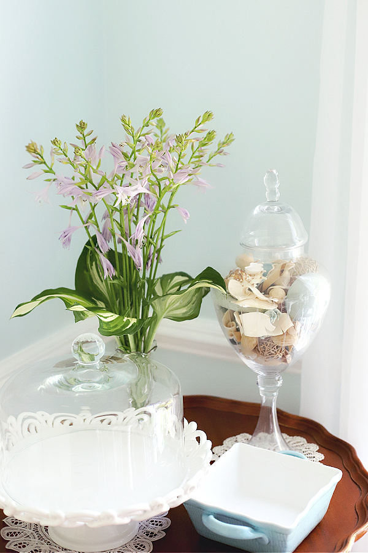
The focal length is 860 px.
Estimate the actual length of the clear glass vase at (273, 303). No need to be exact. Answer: 0.4 m.
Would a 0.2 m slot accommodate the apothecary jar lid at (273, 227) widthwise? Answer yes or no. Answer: yes
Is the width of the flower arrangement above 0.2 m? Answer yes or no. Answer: yes
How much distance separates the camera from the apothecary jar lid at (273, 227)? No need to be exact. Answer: About 1.3 m from the camera.
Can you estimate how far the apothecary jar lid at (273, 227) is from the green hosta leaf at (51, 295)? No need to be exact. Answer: My estimate is 0.3 m.
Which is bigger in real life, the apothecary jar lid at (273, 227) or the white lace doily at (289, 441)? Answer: Probably the white lace doily.
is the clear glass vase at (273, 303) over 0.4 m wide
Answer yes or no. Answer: no
